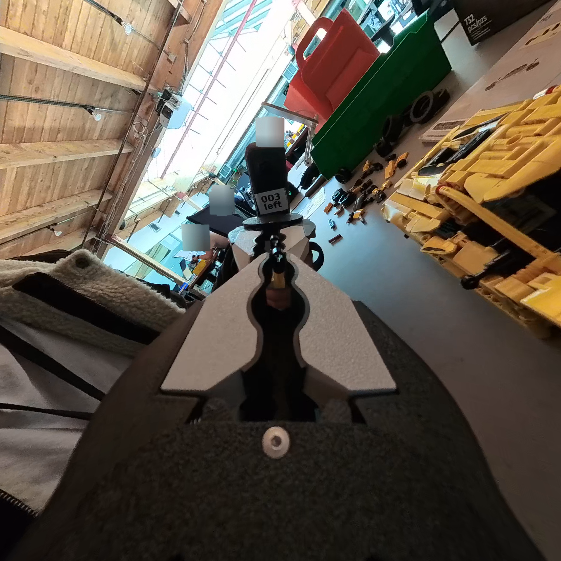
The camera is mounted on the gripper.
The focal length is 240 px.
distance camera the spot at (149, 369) Close to 6.9 centimeters.
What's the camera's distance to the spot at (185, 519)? The spot at (185, 519) sits about 4.0 centimeters away.
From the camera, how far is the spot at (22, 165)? Roughly 292.3 centimeters from the viewpoint.
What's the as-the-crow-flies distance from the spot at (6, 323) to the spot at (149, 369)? approx 30.6 centimeters
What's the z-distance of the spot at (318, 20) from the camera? 84.9 centimeters.
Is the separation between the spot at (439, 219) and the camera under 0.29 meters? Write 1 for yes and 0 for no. 1
